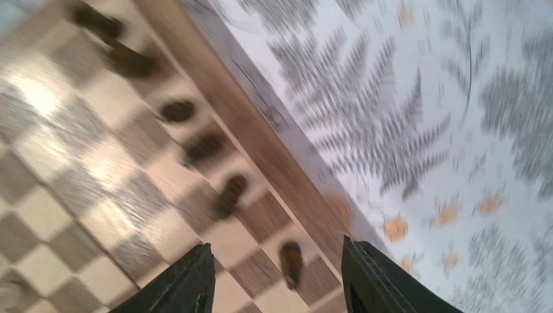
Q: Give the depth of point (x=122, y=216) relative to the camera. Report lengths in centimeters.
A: 19.1 centimeters
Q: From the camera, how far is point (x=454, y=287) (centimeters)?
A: 23.6 centimeters
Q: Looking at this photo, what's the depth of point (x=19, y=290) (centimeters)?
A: 19.7 centimeters
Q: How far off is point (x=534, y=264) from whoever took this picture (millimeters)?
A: 234 millimeters
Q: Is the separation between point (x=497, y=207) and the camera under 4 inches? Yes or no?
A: No
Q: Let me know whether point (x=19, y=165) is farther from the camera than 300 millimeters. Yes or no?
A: No
